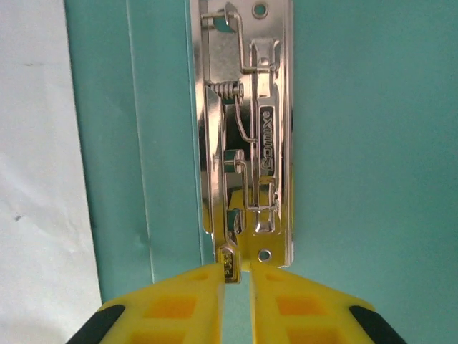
Along the gripper's own axes, the metal clip at x=246, y=136 is offset from the fingertips by zero centimetres to the right, four centimetres up and two centimetres forward.
